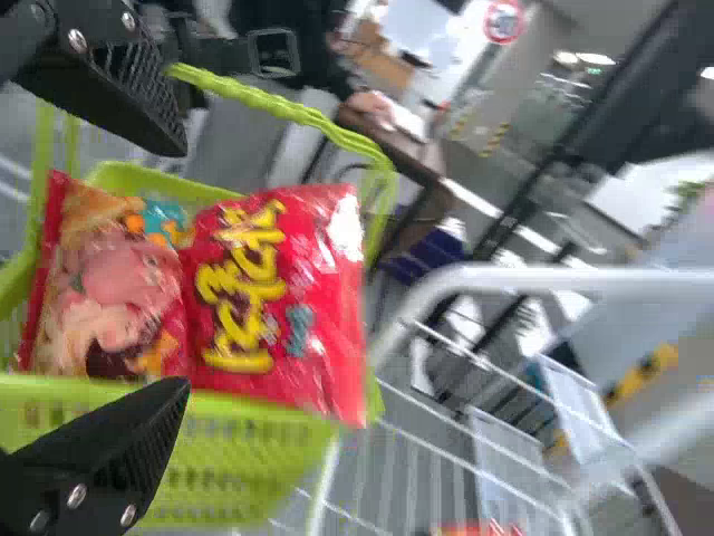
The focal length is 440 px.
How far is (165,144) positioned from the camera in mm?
155

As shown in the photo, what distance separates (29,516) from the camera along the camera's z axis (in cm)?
8.4

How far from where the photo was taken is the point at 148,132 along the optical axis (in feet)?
0.475

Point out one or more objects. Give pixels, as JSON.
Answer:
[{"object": "red bag", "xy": [280, 303]}]

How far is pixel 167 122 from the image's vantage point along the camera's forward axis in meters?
0.146
